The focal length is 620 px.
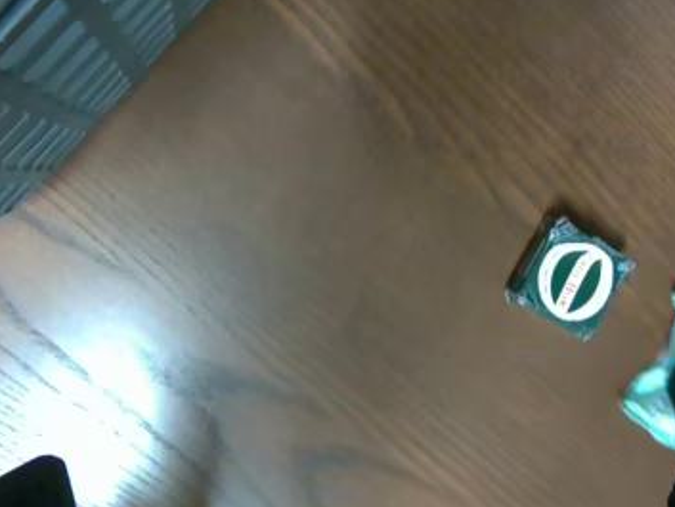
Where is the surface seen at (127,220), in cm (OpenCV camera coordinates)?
(-12.9, -2.0, 39.1)

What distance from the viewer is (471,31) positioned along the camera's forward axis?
0.415m

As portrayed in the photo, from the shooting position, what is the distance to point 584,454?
1.469 feet

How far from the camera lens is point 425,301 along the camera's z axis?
42.2 centimetres

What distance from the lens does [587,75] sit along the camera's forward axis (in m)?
0.429

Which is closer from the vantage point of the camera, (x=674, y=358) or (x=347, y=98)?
(x=347, y=98)

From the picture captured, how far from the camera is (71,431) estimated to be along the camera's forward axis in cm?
39.4

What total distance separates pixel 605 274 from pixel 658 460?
16.8 centimetres

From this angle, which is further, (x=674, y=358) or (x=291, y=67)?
(x=674, y=358)

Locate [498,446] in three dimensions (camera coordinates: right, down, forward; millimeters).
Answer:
(116, 139, 437)

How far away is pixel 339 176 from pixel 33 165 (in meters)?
0.179

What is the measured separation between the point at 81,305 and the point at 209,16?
0.640 ft

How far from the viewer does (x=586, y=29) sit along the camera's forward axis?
42.7 centimetres

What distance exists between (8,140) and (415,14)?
0.269 metres

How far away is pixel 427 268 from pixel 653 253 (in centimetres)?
17.3

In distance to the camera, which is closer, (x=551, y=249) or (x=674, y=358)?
(x=551, y=249)

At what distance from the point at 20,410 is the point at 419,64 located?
1.101 ft

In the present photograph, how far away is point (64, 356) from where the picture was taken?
1.282 ft

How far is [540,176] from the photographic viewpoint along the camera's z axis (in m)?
0.428

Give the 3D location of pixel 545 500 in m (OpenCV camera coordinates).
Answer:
(0.155, 0.183, 0.446)

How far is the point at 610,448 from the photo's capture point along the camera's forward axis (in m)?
0.451
